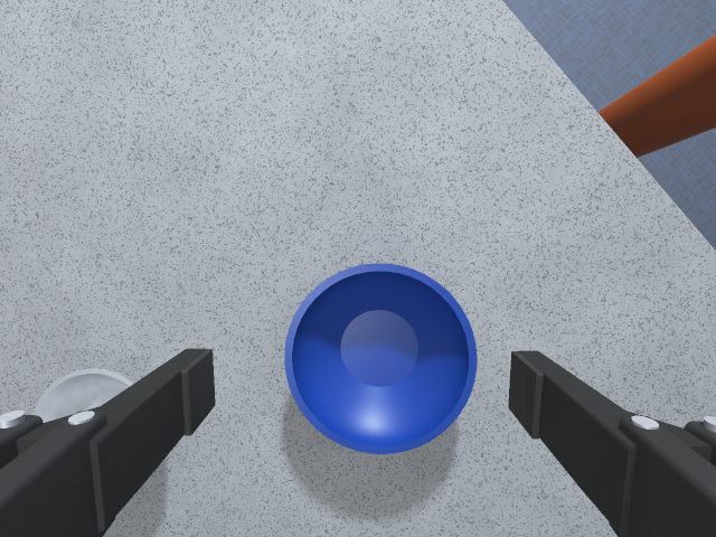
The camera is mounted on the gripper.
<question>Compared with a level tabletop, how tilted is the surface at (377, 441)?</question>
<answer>63°</answer>
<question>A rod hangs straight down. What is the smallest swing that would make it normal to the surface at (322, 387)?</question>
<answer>42°</answer>
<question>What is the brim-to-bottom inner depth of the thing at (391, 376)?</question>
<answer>1 inch</answer>
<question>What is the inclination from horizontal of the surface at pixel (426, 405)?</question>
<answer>44°</answer>
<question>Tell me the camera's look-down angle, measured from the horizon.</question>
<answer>87°</answer>
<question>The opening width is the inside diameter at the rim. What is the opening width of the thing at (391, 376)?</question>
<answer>4 inches</answer>
